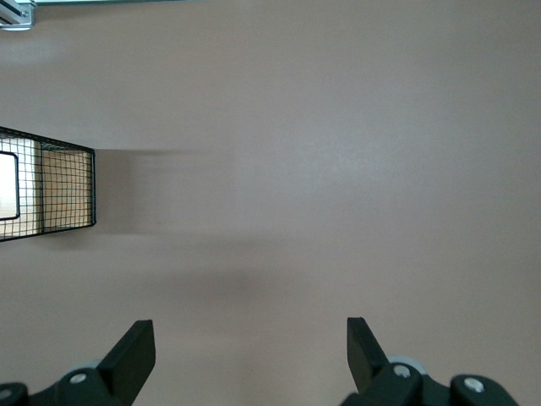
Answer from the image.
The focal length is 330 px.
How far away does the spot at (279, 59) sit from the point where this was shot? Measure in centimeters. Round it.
Maybe 64 cm.
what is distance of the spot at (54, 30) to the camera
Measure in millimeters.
Close to 665 mm.
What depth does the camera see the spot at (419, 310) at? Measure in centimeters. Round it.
That's 65 cm.
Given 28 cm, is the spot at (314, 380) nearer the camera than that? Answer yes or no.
no
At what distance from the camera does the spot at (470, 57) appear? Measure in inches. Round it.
Looks like 25 in.
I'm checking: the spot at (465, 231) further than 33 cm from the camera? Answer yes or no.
yes
